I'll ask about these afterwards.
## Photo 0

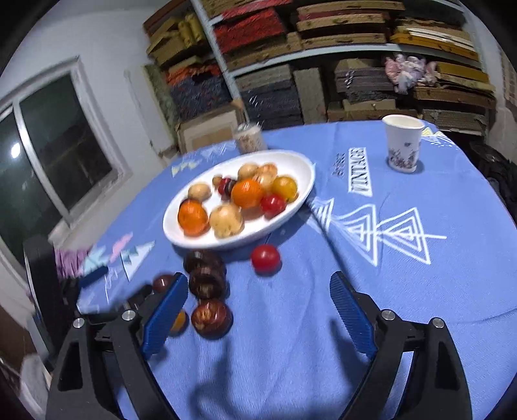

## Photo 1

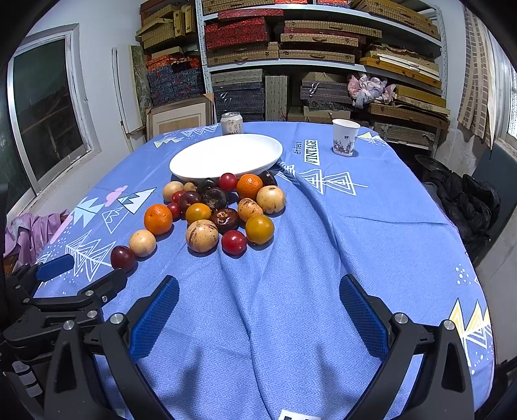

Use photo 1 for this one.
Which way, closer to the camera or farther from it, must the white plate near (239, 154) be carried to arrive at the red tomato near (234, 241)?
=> closer
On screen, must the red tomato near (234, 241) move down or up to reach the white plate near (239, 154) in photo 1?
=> up
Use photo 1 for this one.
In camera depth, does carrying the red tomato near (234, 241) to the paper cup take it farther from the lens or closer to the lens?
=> farther
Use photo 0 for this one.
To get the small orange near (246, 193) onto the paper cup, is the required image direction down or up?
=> up
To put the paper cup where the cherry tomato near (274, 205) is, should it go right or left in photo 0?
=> left
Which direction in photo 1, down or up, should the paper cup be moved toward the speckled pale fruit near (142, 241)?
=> down
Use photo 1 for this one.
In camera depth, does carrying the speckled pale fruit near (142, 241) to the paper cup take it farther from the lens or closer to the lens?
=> farther
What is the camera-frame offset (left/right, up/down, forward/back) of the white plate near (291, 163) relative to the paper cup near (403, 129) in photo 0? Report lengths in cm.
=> left by 15.1, down by 3.3 and forward by 12.8
